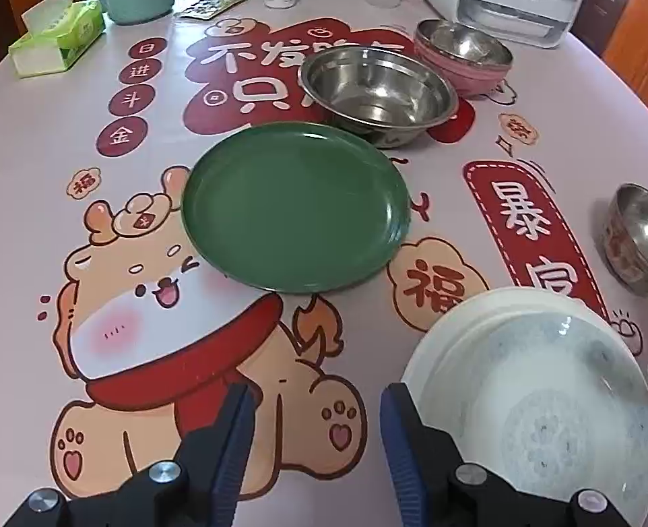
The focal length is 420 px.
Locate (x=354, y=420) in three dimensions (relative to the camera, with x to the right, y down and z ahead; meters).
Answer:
(0.020, 0.097, 0.244)

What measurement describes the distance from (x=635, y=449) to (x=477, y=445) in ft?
0.45

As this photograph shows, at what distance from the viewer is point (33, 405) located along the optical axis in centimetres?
22.2

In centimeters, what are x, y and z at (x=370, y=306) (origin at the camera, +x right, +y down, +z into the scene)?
(3.3, 3.1, 29.1)

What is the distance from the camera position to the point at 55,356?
24.4 centimetres

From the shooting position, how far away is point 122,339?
0.846ft

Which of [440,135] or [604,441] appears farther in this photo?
[440,135]

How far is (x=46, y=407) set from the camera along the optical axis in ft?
0.73

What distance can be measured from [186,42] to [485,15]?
1.527ft

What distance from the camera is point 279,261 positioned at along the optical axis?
29.7 cm

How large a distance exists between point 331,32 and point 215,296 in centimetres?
44.1

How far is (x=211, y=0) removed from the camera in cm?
56.9

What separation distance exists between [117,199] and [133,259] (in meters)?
0.07

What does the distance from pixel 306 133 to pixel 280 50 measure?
0.670 ft

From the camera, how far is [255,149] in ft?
1.15

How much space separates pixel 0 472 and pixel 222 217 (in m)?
0.26

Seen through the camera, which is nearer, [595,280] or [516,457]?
[516,457]

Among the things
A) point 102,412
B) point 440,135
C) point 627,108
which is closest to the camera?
point 102,412

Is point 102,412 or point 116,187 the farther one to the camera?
point 116,187

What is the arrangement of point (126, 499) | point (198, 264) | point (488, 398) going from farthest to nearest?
point (198, 264)
point (488, 398)
point (126, 499)

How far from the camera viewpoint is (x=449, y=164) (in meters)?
0.39

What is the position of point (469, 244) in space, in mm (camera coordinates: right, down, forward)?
(121, -16, 331)

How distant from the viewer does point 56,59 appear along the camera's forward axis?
43.1 cm
